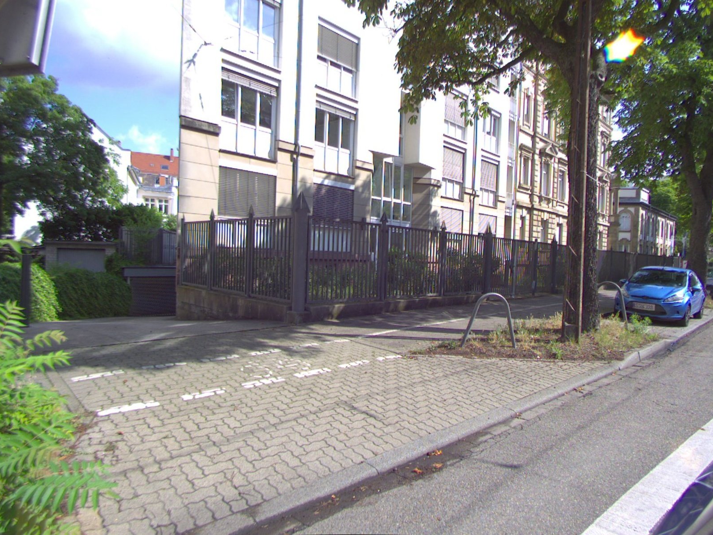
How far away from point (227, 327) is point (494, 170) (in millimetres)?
21780

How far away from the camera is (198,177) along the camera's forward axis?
13.1m

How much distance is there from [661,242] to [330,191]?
54808 millimetres

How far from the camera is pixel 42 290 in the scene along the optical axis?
12.2 m

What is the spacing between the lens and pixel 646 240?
51.4 metres

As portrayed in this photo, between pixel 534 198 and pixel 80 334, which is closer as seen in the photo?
pixel 80 334

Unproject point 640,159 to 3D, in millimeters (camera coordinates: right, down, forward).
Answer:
(11646, -4256, 18188)

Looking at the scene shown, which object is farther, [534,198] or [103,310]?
[534,198]

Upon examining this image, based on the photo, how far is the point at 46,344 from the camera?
602 cm

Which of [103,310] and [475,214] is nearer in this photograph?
[103,310]

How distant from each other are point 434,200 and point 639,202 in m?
39.1

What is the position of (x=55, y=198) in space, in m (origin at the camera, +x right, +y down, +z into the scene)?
(-16.55, -3.64, 24.18)

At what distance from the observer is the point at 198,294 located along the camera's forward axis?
11.5 m

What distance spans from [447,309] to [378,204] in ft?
38.8

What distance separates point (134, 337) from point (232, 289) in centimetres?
563

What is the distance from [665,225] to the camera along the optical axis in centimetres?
5771

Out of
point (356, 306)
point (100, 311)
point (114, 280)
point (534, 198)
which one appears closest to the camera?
point (356, 306)

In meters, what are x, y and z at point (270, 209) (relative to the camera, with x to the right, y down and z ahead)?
(-2.93, -1.91, 15.05)

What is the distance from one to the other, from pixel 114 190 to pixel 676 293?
115 ft

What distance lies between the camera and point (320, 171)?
1641cm

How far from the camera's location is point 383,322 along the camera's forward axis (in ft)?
29.7

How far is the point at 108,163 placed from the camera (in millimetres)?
32968

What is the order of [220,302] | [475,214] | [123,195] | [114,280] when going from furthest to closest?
[123,195], [475,214], [114,280], [220,302]
